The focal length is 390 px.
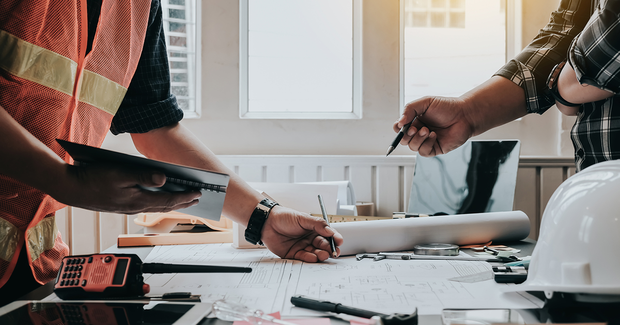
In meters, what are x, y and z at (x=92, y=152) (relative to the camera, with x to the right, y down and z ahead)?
(-0.29, -0.01, 0.51)

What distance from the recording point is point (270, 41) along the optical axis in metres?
1.79

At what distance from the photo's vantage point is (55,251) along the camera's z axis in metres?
0.72

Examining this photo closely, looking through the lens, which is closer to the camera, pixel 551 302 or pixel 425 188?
pixel 551 302

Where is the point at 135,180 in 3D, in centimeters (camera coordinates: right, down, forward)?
(-25, 3, 54)

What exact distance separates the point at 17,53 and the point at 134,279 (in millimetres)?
401

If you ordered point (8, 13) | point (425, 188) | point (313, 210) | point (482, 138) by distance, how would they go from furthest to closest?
point (482, 138) > point (425, 188) > point (313, 210) > point (8, 13)

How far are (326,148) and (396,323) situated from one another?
54.2 inches

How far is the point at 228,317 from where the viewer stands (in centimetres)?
46

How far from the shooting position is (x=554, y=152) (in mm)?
1739

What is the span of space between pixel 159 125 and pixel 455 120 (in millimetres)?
687

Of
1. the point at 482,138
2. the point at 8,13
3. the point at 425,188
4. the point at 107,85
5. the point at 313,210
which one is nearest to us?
the point at 8,13

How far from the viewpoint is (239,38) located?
173cm

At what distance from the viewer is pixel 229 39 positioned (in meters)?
1.72

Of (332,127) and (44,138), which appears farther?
(332,127)

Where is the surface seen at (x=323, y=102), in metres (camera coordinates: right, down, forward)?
(0.06, -0.28, 1.83)

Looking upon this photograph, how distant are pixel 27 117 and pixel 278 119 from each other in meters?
1.19

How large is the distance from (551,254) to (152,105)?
0.80m

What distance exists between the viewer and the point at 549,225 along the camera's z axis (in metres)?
0.49

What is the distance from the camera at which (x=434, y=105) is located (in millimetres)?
896

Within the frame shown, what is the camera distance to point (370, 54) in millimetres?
1731

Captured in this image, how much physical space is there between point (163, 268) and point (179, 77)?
1.36 m

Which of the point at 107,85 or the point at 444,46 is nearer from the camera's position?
the point at 107,85
